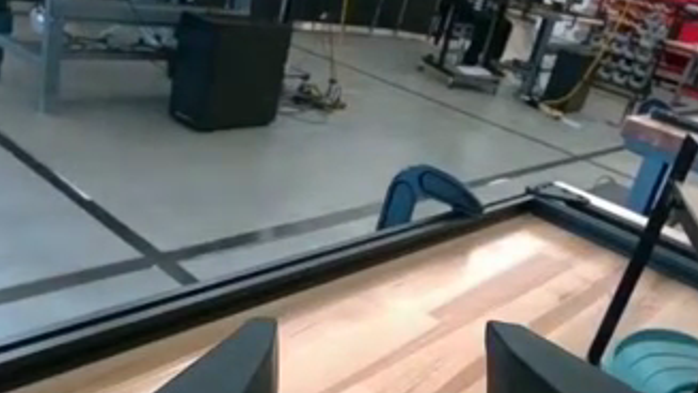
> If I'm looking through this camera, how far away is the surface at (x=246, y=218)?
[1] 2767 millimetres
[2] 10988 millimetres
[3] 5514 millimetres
[1] 2767 millimetres
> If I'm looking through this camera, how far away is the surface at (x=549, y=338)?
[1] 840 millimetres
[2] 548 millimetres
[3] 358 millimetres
[2] 548 millimetres
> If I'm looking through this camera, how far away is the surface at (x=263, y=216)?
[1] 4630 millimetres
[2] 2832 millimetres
[2] 2832 millimetres
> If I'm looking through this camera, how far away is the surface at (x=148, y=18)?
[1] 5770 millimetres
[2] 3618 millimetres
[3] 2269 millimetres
[2] 3618 millimetres
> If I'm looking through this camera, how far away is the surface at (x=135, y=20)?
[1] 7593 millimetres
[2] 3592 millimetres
[2] 3592 millimetres
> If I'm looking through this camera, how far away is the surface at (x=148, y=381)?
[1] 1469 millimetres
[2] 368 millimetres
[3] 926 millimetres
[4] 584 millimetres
[2] 368 millimetres
